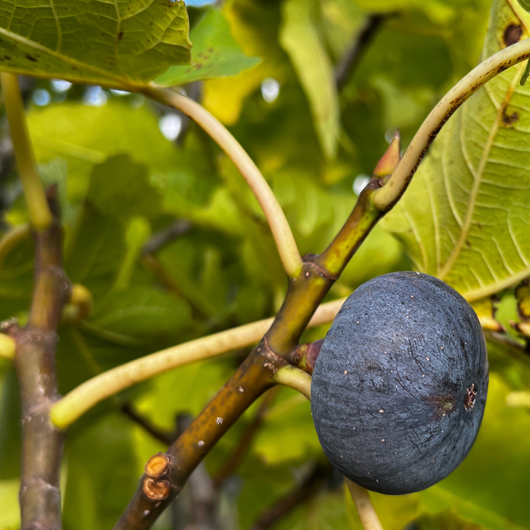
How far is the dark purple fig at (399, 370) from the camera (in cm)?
17.7
